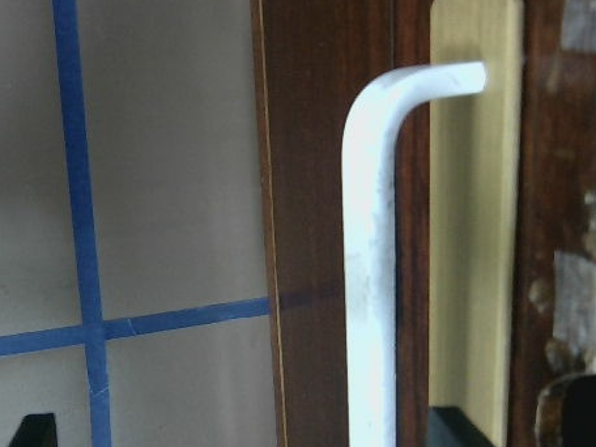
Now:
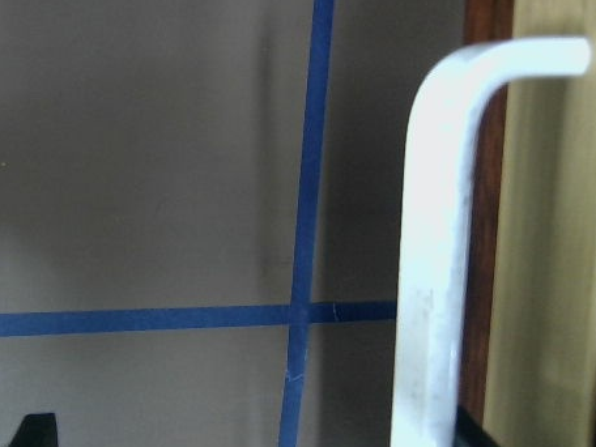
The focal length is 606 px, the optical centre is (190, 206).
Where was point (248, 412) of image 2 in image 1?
[56, 429]
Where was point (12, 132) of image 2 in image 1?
out of view
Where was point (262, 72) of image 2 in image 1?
[10, 108]
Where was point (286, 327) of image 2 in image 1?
[82, 346]
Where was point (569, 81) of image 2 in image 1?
moved
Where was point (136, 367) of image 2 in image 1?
out of view
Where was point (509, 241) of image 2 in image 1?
moved
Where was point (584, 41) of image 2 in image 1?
moved
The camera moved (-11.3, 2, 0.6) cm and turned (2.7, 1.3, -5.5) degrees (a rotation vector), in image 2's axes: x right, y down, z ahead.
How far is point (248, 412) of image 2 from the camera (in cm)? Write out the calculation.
In image 1: (56, 429)
Lens distortion: small
With the camera's turn undone = (56, 429) rotated by (-2.7, -1.3, 5.5) degrees = (16, 448)
Parallax in x = 16 − 248 = -232 px
Pixels from centre = 16 − 190 = -174 px
Depth = (focal length × move right − pixels from centre × move ahead) / parallax = (606 × (-11.3) − (-174) × 0.6) / (-232) = (-6847.8 − (-104.4)) / (-232) = -6743.4 / (-232) = 29.1 cm
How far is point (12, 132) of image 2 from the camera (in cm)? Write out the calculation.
In image 1: out of view, so can't triangulate
Estimated depth ≈ 23.9 cm
